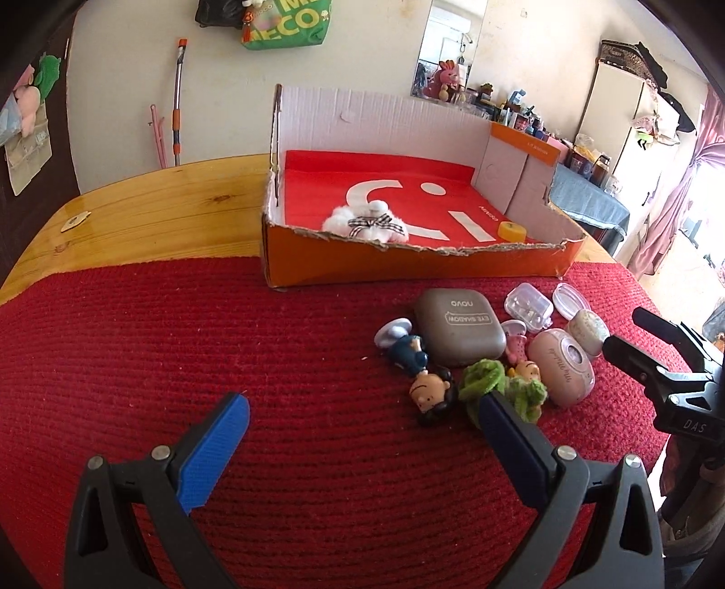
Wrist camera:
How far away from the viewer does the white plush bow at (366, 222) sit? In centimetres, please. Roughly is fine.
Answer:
19 cm
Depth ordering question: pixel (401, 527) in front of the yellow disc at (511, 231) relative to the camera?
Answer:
yep
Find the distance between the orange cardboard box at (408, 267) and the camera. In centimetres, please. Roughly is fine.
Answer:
16 cm
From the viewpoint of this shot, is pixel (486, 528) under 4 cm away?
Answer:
nope
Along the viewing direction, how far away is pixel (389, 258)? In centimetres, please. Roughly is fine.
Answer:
15 cm
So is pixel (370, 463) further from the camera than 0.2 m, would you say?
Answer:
nope
